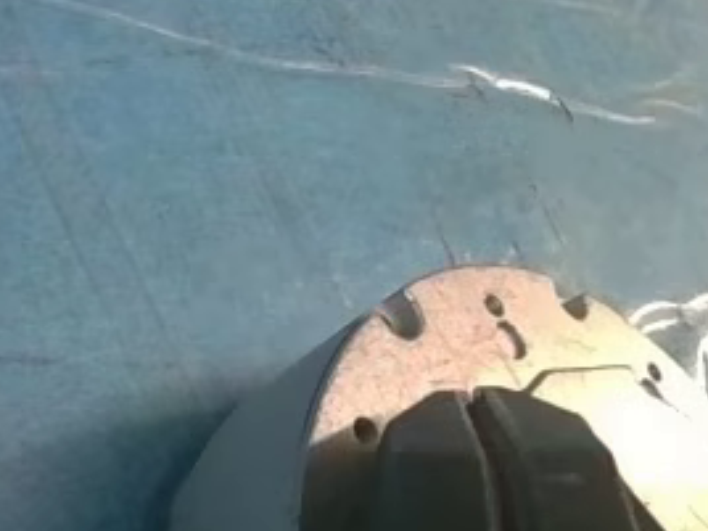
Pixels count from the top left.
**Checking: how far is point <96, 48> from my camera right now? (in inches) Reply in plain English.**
The camera is separated from point <96, 48> by 6.3in.

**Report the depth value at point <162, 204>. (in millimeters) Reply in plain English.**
The distance between the lens and point <162, 204> is 153mm.

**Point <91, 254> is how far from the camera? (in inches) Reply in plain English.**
The camera sees point <91, 254> at a depth of 5.4in.

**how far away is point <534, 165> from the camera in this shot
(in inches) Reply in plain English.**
Looking through the camera, point <534, 165> is about 9.6in away.

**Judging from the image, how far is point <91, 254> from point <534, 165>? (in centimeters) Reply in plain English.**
The vector from point <91, 254> to point <534, 165> has a length of 13.1cm.

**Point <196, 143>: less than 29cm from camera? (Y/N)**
Y

